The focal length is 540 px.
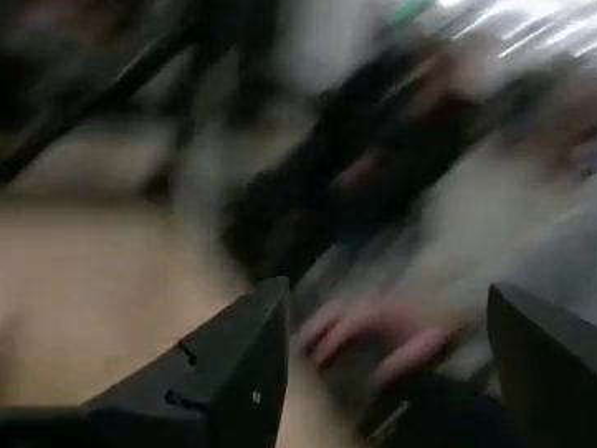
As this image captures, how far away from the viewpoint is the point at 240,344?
0.08m

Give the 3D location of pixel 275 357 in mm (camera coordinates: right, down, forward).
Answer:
(-3, 21, 87)

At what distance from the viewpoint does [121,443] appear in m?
0.04

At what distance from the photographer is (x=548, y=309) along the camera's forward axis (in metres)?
0.09

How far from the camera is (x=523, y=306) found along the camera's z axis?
90 millimetres

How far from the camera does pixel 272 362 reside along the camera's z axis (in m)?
0.08

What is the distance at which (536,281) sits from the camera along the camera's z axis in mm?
567

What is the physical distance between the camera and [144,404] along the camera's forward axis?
60 mm

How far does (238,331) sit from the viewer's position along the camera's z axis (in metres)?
0.08

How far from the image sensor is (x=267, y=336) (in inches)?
3.20
